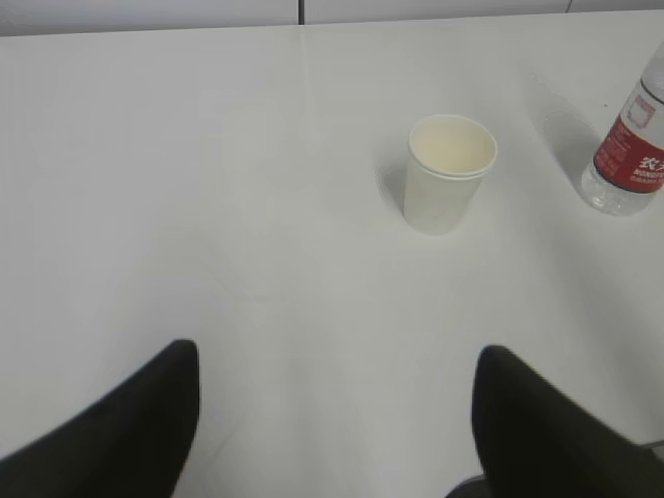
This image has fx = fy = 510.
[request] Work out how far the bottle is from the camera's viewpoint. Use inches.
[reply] 17.3in.
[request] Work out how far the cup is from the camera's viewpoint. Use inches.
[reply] 16.1in.
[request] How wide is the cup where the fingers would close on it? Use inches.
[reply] 2.3in.
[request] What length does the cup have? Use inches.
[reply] 3.9in.
